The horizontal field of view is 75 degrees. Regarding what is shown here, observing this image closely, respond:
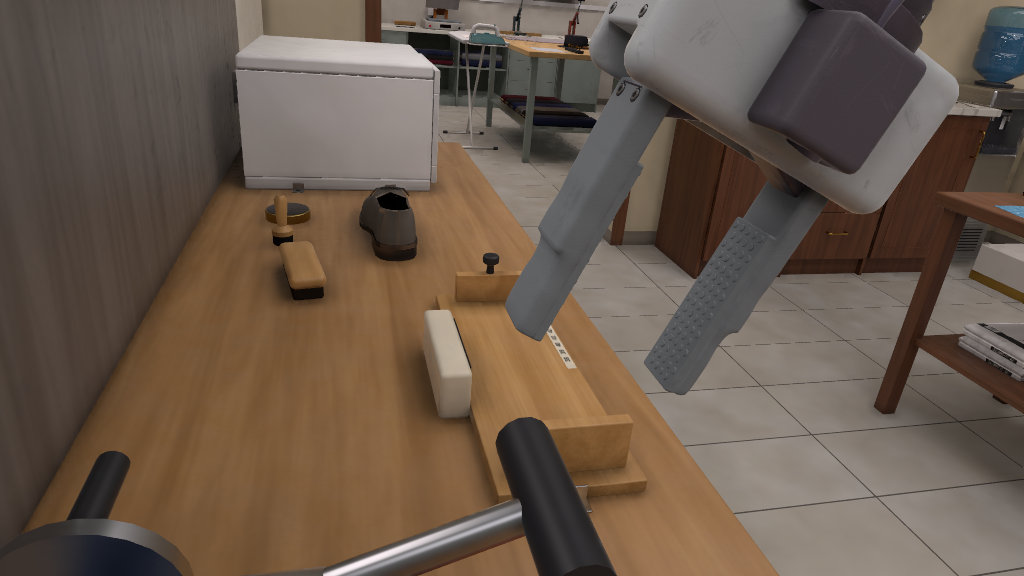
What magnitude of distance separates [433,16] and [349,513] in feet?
25.49

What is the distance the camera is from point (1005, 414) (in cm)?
238.8

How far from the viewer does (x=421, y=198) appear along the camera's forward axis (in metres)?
1.49

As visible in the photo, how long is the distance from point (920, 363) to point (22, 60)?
9.881 feet

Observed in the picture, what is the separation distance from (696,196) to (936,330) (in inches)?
48.27

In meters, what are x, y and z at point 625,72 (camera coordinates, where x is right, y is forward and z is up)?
(0.038, 0.226, 0.073)

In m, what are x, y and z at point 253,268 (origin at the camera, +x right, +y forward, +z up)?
(-0.414, 1.068, 0.031)

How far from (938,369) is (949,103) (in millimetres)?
2927

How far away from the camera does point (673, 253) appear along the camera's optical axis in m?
3.53

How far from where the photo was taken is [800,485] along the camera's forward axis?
1933mm

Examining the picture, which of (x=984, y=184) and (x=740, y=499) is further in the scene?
(x=984, y=184)

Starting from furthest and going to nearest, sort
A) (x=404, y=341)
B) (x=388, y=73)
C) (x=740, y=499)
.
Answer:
(x=740, y=499) → (x=388, y=73) → (x=404, y=341)

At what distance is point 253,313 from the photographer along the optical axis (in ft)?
3.04

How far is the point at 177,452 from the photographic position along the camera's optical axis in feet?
2.14

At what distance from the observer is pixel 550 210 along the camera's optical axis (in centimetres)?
23.5

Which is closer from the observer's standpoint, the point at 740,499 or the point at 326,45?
the point at 326,45

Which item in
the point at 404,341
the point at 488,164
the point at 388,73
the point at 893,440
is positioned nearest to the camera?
the point at 404,341

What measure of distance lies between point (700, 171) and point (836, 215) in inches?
29.66

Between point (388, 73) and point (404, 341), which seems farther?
point (388, 73)

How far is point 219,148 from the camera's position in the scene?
1.49 meters

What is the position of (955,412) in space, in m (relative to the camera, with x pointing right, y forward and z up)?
(1.579, 2.372, -0.443)

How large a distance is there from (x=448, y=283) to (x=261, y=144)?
62.1 centimetres

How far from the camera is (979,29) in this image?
145.35 inches
